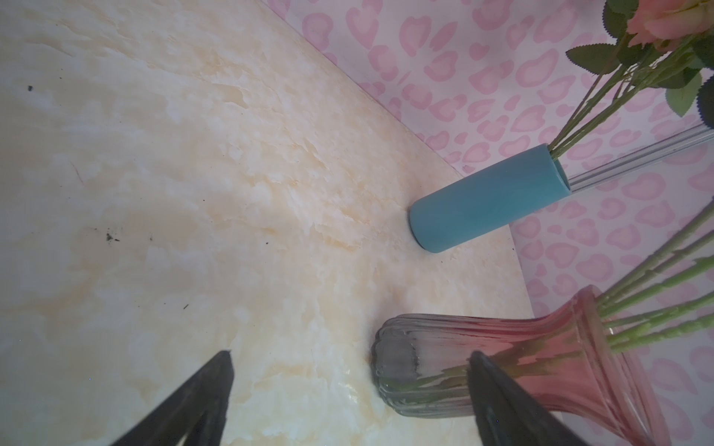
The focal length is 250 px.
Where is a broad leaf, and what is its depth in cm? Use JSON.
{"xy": [613, 20], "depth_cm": 29.0}
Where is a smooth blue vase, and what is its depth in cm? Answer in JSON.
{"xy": [517, 186], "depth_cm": 33.2}
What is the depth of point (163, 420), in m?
0.063
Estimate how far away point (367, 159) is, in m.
0.444
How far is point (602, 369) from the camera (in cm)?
15.0
